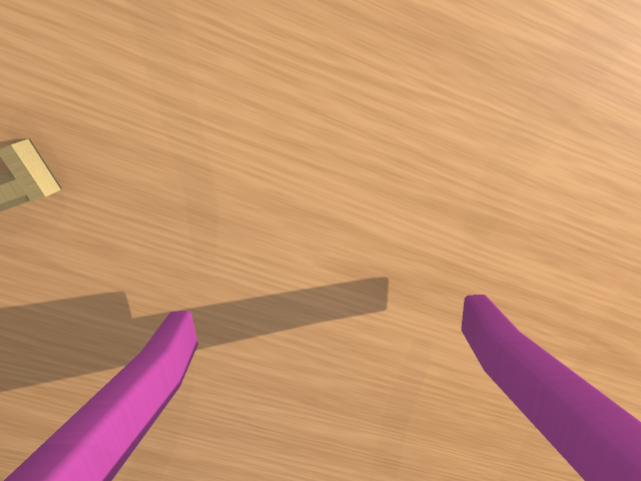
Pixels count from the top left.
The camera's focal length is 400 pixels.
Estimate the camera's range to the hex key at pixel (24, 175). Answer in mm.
114 mm, roughly.
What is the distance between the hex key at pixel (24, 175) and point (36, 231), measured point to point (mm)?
I'd say 24 mm.
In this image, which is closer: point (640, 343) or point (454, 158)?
Point (454, 158) is nearer the lens.
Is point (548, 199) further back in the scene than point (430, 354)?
no
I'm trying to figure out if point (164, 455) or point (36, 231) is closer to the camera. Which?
Should be point (36, 231).
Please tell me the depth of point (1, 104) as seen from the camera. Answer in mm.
114 mm or so.
